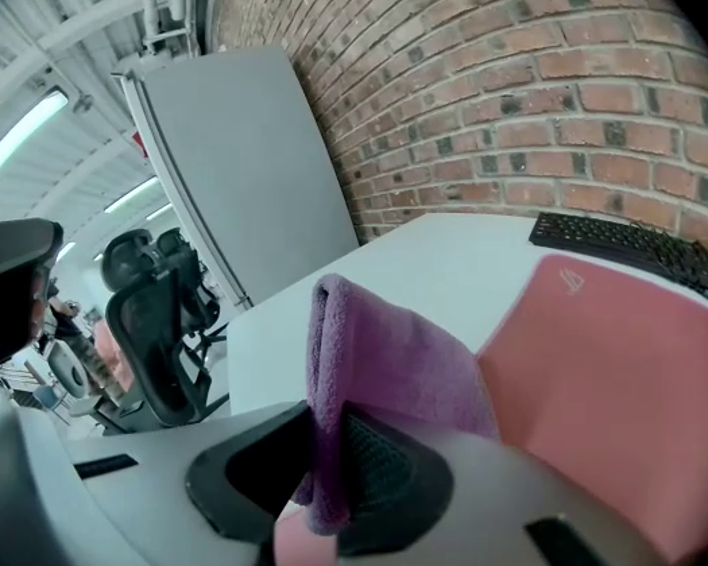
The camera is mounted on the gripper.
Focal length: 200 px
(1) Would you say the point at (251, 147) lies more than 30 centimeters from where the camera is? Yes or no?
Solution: Yes.
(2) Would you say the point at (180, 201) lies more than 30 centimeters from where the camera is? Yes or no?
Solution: Yes.
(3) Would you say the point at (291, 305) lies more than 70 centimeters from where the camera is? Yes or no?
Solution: No.
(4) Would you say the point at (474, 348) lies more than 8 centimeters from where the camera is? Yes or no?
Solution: Yes.
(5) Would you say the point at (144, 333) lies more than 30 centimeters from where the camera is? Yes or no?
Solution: Yes.
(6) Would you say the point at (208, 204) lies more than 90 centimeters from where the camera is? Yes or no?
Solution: No.
